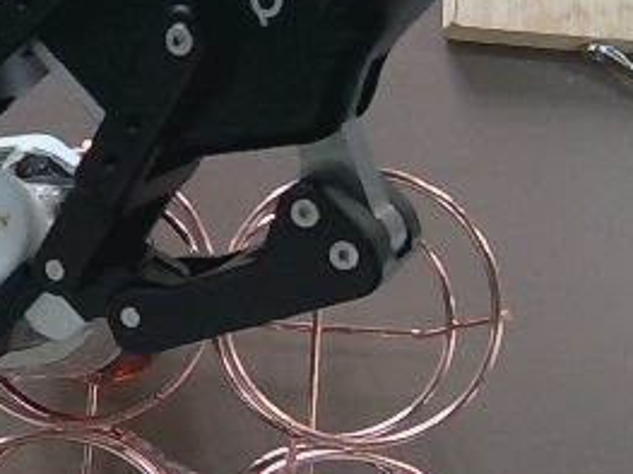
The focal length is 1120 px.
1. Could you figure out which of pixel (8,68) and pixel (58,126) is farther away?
pixel (58,126)
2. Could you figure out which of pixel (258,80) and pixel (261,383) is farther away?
pixel (261,383)
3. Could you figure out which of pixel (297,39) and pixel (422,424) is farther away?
pixel (422,424)
